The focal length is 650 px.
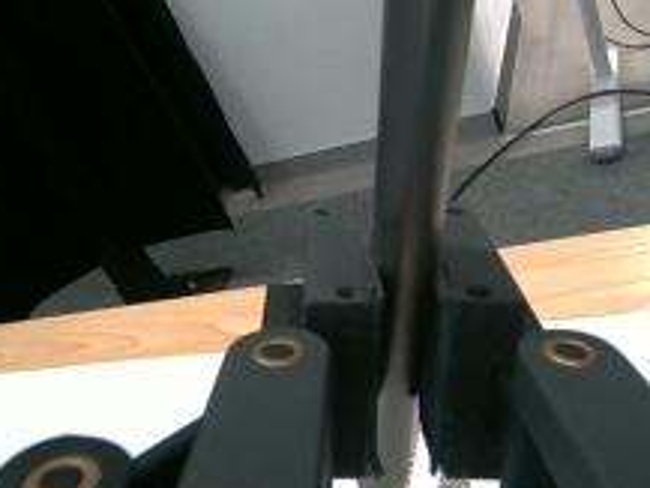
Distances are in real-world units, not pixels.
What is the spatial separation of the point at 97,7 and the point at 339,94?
2.401ft

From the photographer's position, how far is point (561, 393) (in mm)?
65

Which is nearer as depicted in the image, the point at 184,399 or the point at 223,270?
the point at 184,399

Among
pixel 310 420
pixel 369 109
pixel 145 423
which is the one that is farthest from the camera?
pixel 369 109

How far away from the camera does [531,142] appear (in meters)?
1.60

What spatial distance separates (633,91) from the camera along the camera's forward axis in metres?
1.54

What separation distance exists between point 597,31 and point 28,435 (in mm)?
1589

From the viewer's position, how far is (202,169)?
1429 mm

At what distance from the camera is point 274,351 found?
0.07 meters

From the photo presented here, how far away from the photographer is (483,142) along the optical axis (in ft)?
5.54

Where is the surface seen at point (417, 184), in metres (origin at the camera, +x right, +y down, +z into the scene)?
(0.011, -0.007, 0.079)

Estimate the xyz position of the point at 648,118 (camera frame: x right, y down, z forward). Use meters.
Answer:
(0.743, -0.290, 1.473)

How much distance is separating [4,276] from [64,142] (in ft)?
1.11

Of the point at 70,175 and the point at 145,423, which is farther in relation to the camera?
the point at 70,175

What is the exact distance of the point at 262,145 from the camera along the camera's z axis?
196.5cm

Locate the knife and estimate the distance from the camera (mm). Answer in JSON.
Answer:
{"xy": [429, 79], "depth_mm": 72}

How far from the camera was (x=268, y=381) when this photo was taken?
0.219 feet

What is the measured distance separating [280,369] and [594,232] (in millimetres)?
1306
